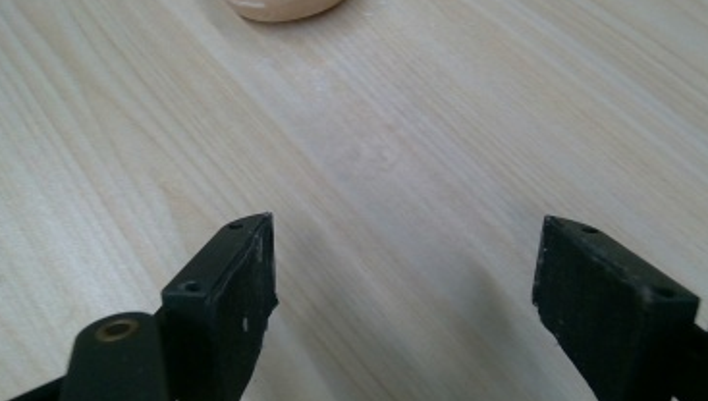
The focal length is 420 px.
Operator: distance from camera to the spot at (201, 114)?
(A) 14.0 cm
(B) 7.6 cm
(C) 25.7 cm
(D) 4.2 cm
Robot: A
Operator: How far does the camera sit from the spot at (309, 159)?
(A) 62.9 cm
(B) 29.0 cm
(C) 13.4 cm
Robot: C
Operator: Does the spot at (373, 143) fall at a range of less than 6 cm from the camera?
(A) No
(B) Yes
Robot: A
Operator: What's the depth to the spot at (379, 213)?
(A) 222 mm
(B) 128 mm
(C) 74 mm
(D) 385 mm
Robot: B
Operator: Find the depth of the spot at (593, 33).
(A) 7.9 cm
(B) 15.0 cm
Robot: B
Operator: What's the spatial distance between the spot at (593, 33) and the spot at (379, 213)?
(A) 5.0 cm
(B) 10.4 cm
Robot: B
